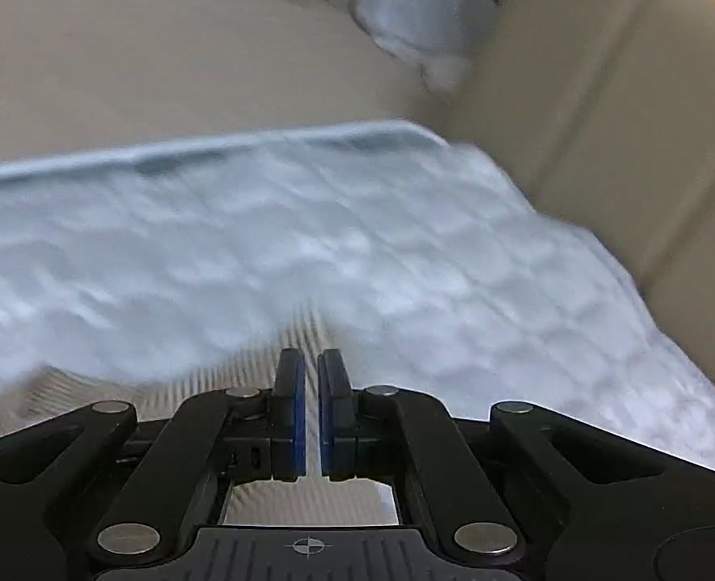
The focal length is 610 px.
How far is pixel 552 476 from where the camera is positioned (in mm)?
75

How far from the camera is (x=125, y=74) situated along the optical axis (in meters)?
0.835

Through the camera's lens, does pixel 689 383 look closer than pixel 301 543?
No

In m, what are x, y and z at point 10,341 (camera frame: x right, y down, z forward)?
(-0.214, 0.037, 0.334)

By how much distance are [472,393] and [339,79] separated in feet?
2.603

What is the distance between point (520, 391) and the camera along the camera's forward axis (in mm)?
473

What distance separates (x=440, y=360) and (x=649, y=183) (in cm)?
34.3

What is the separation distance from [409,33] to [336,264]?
3.328 ft

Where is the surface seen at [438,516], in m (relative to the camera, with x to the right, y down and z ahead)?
(0.010, 0.027, 0.069)

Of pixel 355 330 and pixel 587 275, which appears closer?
pixel 355 330

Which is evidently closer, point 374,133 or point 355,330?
point 355,330

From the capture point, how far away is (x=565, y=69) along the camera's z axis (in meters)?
0.657

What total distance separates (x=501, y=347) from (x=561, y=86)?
1.148 feet

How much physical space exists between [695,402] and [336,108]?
0.728m

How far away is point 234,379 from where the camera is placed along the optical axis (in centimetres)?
38.7

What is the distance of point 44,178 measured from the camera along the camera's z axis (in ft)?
1.480

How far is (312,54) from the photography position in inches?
44.32

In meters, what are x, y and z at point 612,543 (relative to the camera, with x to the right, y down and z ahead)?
(0.029, 0.030, 0.061)

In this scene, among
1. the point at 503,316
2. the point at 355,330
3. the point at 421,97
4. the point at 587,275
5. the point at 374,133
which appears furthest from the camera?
the point at 421,97

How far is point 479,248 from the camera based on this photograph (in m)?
0.595

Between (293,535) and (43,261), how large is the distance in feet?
1.262

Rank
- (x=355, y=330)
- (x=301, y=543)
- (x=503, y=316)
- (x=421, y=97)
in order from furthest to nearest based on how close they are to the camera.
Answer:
(x=421, y=97) > (x=503, y=316) > (x=355, y=330) > (x=301, y=543)

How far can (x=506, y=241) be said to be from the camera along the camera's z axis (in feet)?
2.029
